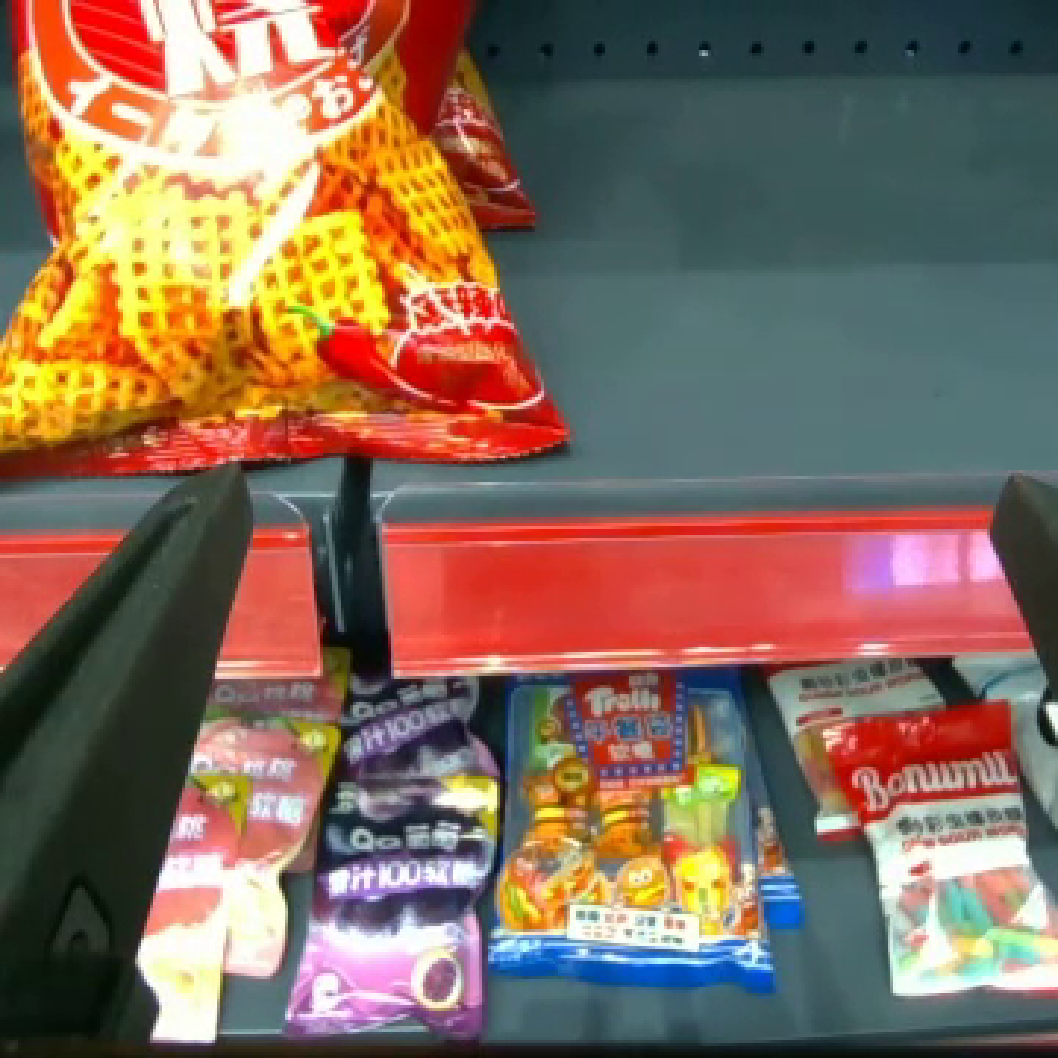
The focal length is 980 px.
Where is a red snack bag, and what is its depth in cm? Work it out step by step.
Location: (980, 936)
Opposite edges: (919, 714), (997, 988)
Size in pixels = sqrt((997 - 919)^2 + (988 - 714)^2) = 285 px
Actual size ≈ 14.2 cm
Depth = focal length * actual size / size in pixels = 980 * 14.2 / 285 = 48.8 cm
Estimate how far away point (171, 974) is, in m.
0.475
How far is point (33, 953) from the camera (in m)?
0.070
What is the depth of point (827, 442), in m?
0.231
